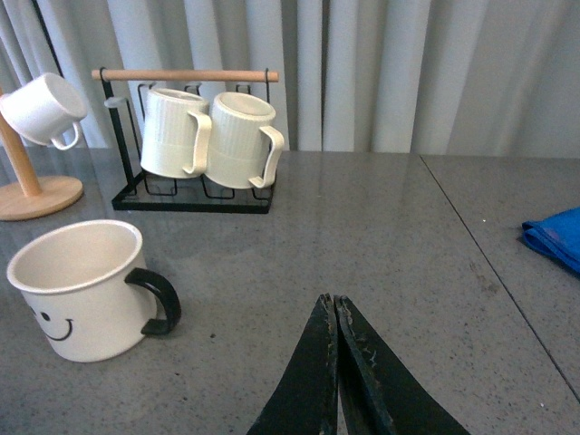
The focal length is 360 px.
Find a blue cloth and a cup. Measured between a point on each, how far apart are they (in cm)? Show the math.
Blue cloth: pixel (555, 237), depth ≈ 41.5 cm
Cup: pixel (80, 290), depth ≈ 25.2 cm
Gap in the image plane ≈ 45.6 cm
Depth gap = 41.5 - 25.2 = 16.3 cm
Distance = √(gap in the image plane² + depth gap²) = √(45.6² + 16.3²) = 48.4 cm
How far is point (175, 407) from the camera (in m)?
0.27
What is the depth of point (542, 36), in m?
0.63
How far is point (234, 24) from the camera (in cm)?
63.6
